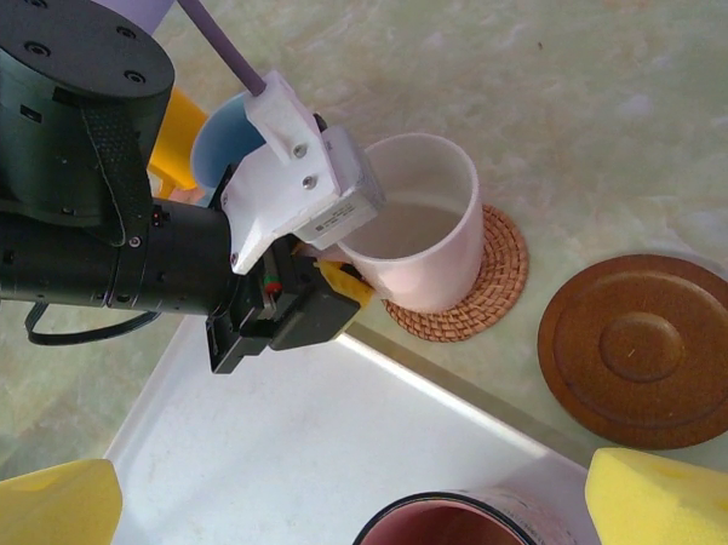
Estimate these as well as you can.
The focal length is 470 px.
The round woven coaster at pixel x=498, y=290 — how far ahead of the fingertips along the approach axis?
0.217 metres.
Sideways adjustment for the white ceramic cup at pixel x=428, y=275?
0.043 metres to the right.
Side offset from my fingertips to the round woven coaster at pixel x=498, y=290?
0.101 metres to the right.
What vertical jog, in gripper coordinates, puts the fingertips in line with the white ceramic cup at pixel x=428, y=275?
0.025 metres down.
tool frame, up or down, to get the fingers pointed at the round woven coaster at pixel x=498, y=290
Down.
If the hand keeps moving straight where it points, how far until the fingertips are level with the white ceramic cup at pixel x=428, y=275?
0.162 metres.
